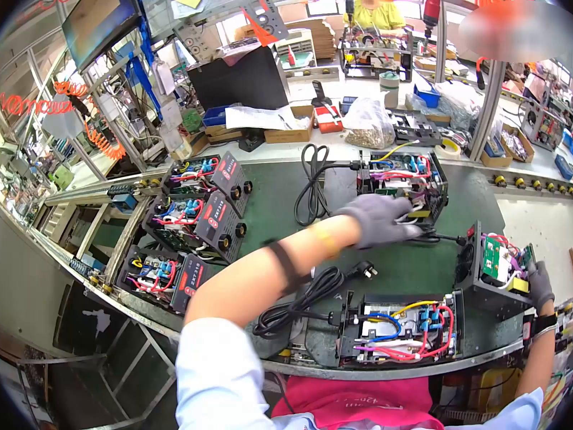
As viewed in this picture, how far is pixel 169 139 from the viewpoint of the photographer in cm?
72.2

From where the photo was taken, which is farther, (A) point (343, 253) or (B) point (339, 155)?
(B) point (339, 155)

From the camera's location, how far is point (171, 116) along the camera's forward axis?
64.9cm

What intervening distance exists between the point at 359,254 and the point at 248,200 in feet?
1.209

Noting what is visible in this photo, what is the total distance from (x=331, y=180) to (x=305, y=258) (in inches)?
17.33

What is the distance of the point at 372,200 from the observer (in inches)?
11.59

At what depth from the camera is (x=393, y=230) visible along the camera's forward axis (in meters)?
0.268

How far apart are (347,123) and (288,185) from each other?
0.282 m

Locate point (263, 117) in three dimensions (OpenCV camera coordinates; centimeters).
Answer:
(-9.6, -40.0, 84.3)

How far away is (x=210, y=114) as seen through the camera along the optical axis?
87.1 centimetres

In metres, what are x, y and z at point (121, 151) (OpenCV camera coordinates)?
(-0.896, -0.340, 0.909)

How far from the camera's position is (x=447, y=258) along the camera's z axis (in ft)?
1.383

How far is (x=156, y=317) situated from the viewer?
1.563ft

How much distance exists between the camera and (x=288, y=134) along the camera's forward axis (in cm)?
80.4

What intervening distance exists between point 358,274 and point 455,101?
2.697ft

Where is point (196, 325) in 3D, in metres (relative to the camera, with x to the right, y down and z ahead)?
(-0.099, 0.122, 0.206)

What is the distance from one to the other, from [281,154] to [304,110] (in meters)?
0.329

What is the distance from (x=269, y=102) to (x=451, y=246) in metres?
0.876

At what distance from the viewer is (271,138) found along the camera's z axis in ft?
2.707
